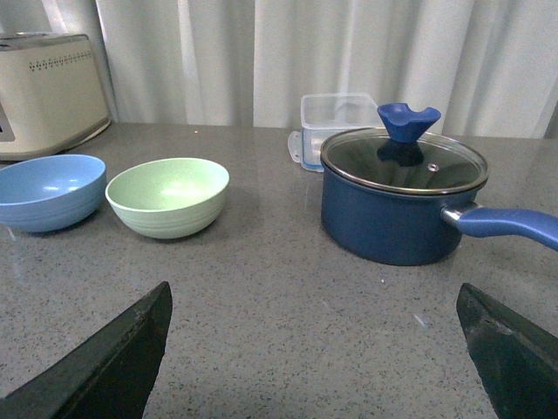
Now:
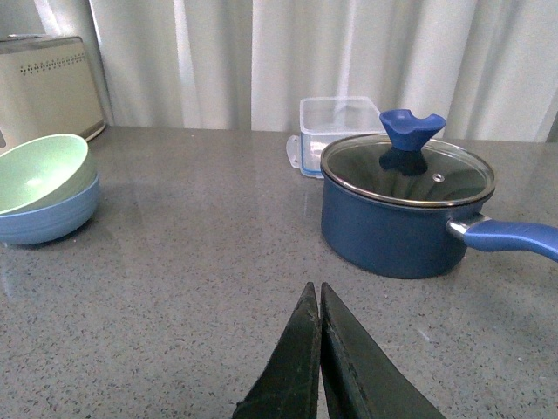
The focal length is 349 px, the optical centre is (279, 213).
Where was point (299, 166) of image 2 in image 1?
[300, 160]
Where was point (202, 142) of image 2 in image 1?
[205, 138]
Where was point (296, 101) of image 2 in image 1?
[298, 98]
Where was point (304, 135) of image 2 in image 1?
[305, 130]
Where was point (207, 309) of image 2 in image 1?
[211, 293]
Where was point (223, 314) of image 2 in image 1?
[227, 297]
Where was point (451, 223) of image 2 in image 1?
[445, 211]
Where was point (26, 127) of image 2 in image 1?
[34, 122]
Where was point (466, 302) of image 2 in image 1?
[460, 287]
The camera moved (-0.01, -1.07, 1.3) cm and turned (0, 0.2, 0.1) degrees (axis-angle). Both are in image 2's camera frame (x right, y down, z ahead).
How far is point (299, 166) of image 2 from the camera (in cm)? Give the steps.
In image 1: (300, 160)
Lens distortion: small
Without the rotation = (300, 160) rotated by (0, -0.2, -0.1) degrees = (299, 160)
Disparity in y = 160 - 166 = -6 px, too small to triangulate
Estimated depth ≈ 54.5 cm
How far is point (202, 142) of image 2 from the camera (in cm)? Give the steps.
In image 1: (205, 138)
Lens distortion: small
Without the rotation = (205, 138) rotated by (0, -0.2, -0.1) degrees = (204, 138)
Disparity in y = 138 - 142 = -4 px, too small to triangulate
Estimated depth ≈ 66.2 cm
